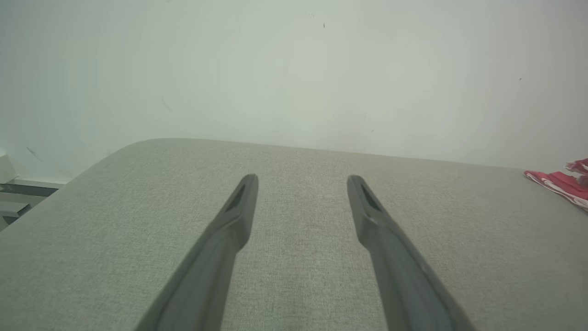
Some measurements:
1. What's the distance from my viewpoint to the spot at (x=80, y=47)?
52.7 centimeters
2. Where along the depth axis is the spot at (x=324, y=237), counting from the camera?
25.5 centimeters
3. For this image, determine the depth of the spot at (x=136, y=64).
55.4 centimeters
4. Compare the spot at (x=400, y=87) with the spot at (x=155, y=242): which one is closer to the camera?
The spot at (x=155, y=242)
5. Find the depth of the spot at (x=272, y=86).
59.4 centimeters
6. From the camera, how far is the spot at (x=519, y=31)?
53.5 centimeters
